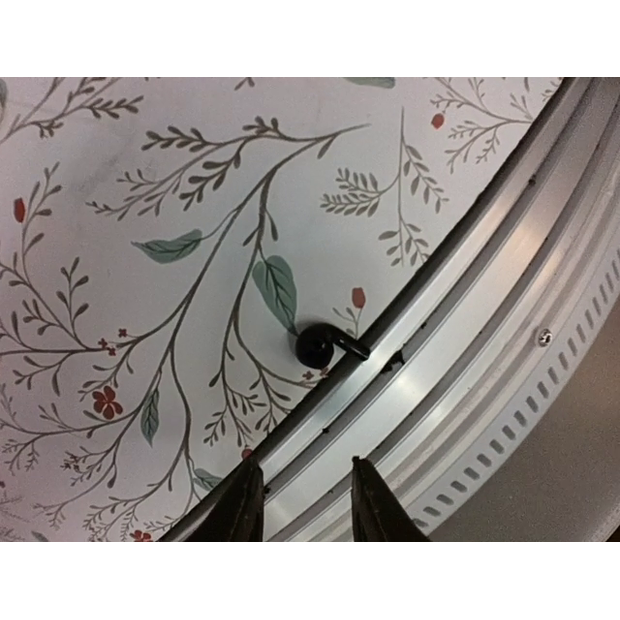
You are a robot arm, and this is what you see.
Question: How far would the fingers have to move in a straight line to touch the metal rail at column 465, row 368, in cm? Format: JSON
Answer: {"value_cm": 9.7}

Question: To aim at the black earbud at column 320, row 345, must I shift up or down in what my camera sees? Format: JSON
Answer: {"value": "up"}

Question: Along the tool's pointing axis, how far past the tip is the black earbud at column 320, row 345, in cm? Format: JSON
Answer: {"value_cm": 4.7}

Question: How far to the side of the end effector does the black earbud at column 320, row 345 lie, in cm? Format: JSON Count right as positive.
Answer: {"right_cm": 0.4}

